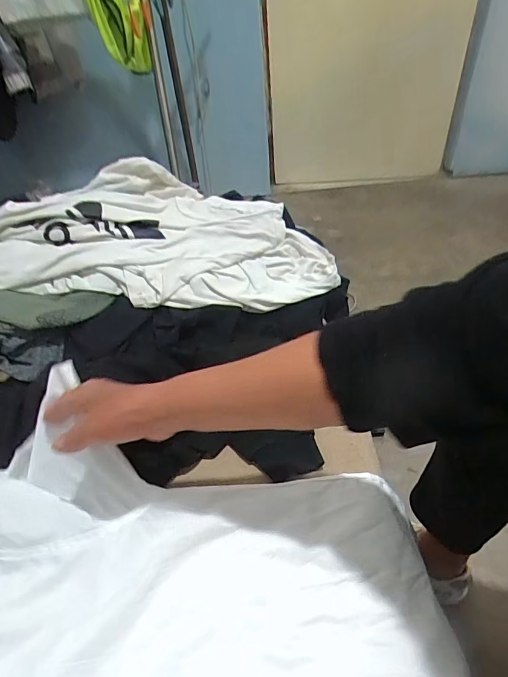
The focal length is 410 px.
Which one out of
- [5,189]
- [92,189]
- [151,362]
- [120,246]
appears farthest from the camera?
[5,189]

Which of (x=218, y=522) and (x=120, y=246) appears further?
(x=120, y=246)

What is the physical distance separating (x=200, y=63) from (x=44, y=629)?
1652mm

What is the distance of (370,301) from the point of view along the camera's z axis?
170.4 cm

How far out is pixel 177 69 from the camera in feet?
5.37

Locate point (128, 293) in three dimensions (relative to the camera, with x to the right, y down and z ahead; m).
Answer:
(-0.177, -0.048, 0.633)

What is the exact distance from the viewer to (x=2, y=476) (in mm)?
483

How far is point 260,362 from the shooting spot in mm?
387

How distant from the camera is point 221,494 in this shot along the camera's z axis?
463 mm

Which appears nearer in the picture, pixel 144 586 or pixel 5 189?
pixel 144 586

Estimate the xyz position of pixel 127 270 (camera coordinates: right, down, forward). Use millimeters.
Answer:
(-177, -80, 640)

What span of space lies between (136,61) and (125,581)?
145.5 centimetres

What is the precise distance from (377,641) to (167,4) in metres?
1.53

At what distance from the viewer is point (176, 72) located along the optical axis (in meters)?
1.65

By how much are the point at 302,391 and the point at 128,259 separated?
0.38m

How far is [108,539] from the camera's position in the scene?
0.42 metres

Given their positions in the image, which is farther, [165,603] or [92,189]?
[92,189]

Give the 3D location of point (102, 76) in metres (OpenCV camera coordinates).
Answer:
(-0.440, -0.726, 1.488)

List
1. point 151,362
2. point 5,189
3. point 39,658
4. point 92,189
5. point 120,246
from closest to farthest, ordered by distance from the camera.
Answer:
1. point 39,658
2. point 151,362
3. point 120,246
4. point 92,189
5. point 5,189

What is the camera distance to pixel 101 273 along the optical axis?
0.63m

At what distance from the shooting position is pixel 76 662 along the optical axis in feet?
1.08

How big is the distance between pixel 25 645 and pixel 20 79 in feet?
5.41

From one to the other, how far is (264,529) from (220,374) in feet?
0.63
